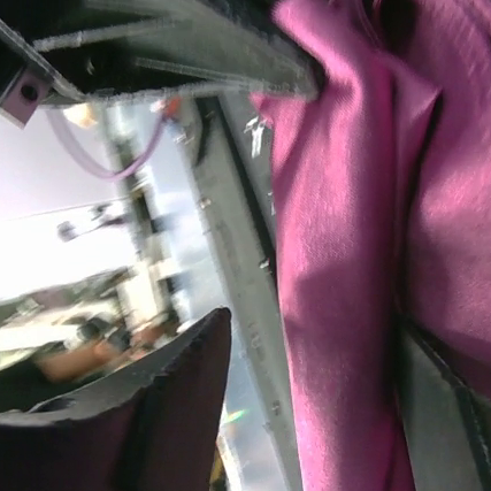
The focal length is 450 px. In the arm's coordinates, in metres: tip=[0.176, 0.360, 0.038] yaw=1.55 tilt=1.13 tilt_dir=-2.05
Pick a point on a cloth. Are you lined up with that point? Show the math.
Cloth: at (430, 200)
Where the gripper would land if lowered vertically: (374, 300)
Gap right in the picture ≈ 0.033 m
Gap up in the picture ≈ 0.048 m
Picture right, in the arm's axes = (cos(yaw), sin(yaw)) = (cos(1.55), sin(1.55)) = (0.021, 1.000)
Picture up, in the arm's axes = (-sin(yaw), cos(yaw)) = (-1.000, 0.021)
Move = gap right × picture right + gap up × picture up = 0.033 × (0.021, 1.000) + 0.048 × (-1.000, 0.021) = (-0.047, 0.034) m
Goal = tip + move = (0.176, 0.360) + (-0.047, 0.034) = (0.129, 0.394) m
Length of the move = √((-0.047)² + 0.034²) = 0.058 m
Lined up (within 0.02 m)? 0.058 ≥ 0.02, so no
